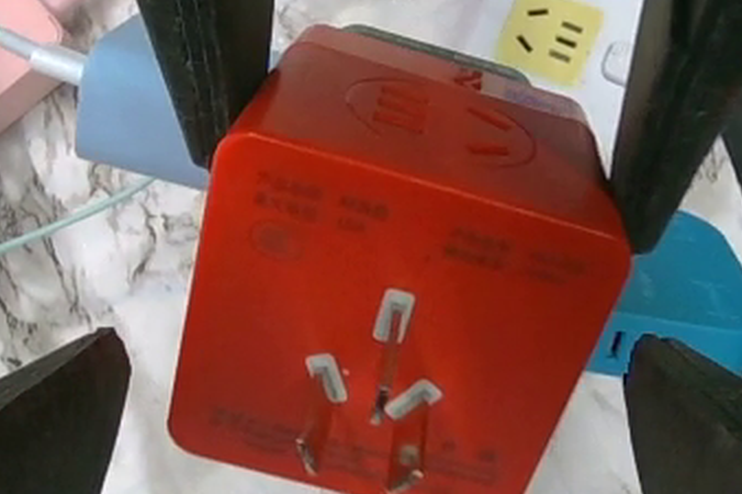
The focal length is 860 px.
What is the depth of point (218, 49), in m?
0.116
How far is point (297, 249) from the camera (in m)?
0.121
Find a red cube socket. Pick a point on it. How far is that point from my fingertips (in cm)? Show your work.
Where the fingertips would meet: at (379, 362), depth ~ 14.9 cm
Red cube socket: at (413, 260), depth ~ 12.0 cm
Forward = object depth - fingertip depth = 12.0 - 14.9 = -2.9 cm
Right of the fingertips ~ 0.6 cm
Down from the fingertips ~ -1.8 cm
Distance = sqrt(forward**2 + right**2 + down**2) = sqrt((-2.9)**2 + 0.6**2 + (-1.8)**2) = 3.5 cm
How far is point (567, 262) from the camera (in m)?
0.119
